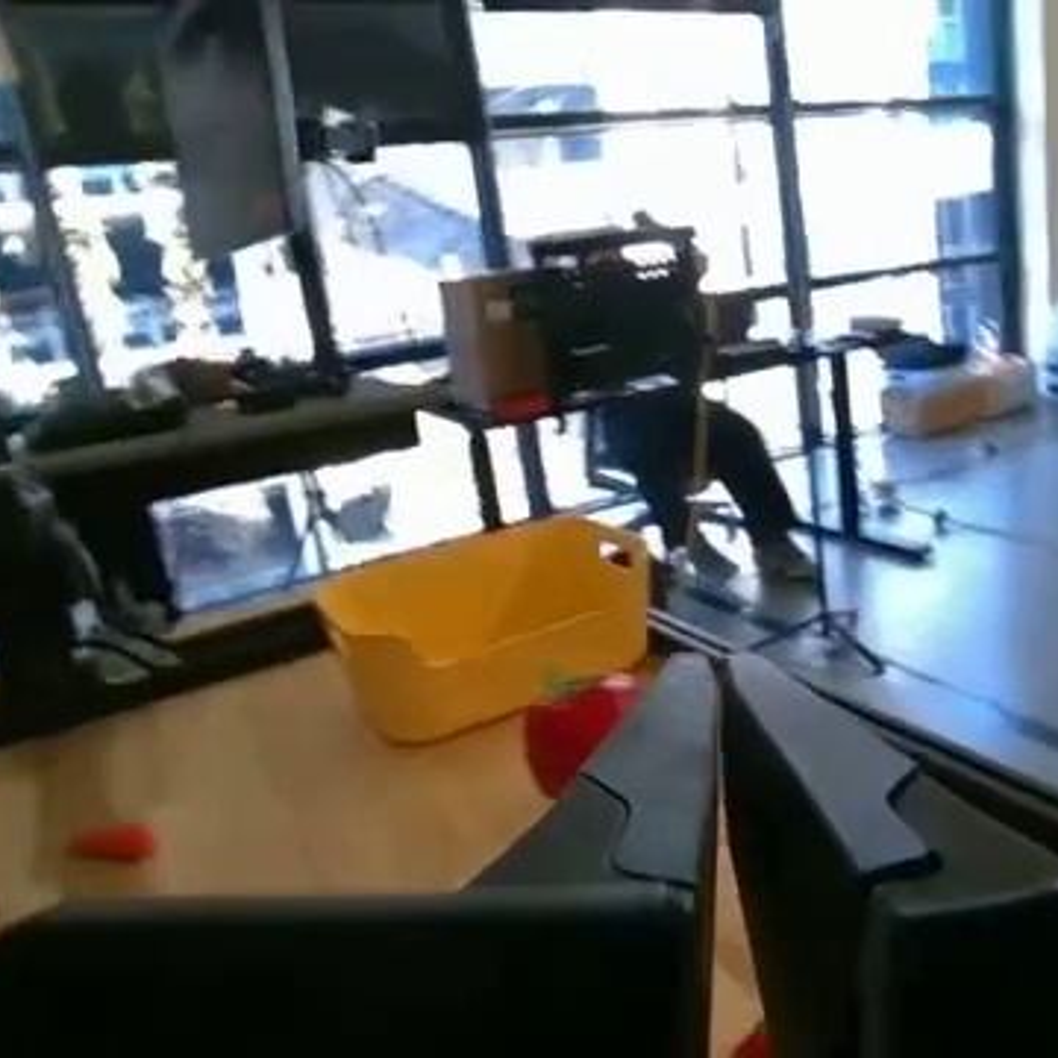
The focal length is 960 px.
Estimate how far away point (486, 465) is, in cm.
288.0
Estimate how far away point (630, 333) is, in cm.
254.8
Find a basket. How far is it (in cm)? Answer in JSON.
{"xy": [495, 615], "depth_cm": 69.9}
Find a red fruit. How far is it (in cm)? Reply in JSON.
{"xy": [574, 718], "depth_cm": 44.9}
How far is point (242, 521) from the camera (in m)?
3.439
